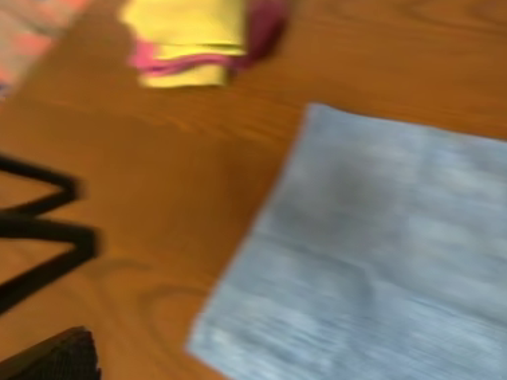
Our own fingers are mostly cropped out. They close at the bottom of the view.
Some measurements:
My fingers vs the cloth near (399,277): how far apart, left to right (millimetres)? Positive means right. +82
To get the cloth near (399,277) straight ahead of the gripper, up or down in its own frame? down
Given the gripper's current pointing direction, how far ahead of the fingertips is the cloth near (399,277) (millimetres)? 253
